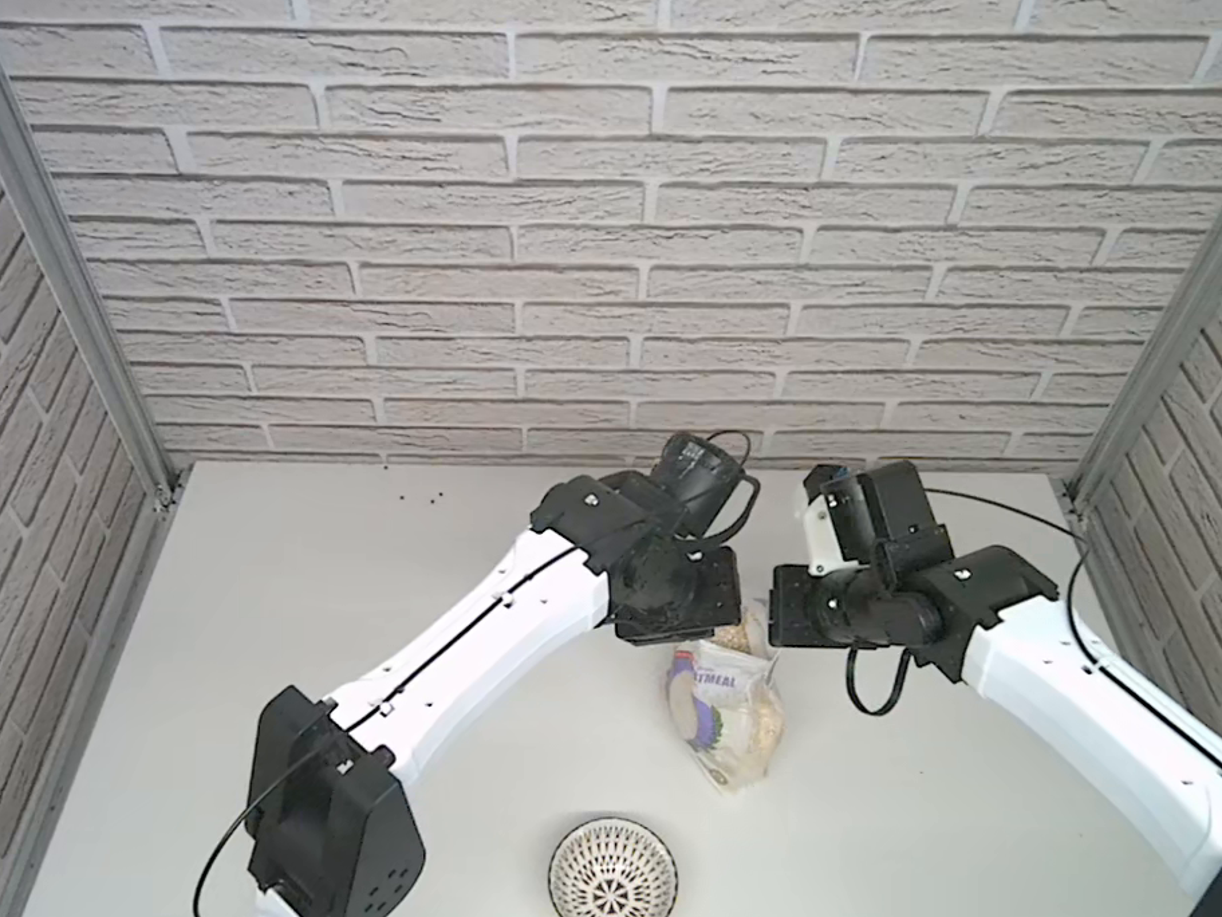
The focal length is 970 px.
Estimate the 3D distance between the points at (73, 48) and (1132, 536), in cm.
123.8
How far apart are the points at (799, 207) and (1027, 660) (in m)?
0.595
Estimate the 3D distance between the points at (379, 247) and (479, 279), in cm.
10.8
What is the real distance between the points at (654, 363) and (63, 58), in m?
0.645
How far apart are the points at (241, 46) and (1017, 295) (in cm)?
82.0
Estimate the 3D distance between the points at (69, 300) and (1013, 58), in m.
0.961
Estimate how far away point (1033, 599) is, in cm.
58.3
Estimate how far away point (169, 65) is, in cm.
87.4
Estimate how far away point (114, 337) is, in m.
1.091
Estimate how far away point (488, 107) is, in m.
0.901
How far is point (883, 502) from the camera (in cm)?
64.9
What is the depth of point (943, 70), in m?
0.874
